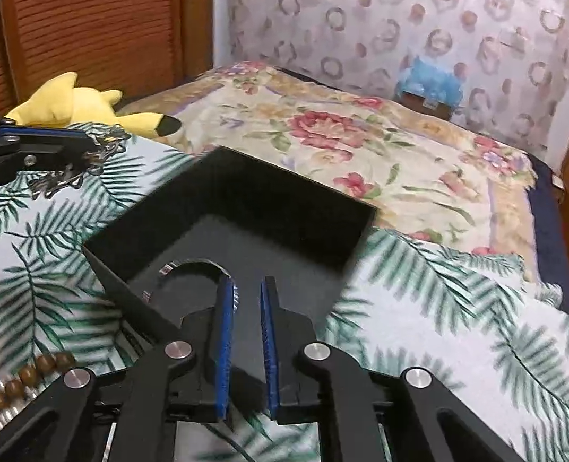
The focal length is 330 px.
Find which of the point at (243, 358) and the point at (337, 104) lies farther from the camera.
the point at (337, 104)
Point to a black box, then give the depth in millimeters.
(249, 215), 249 millimeters
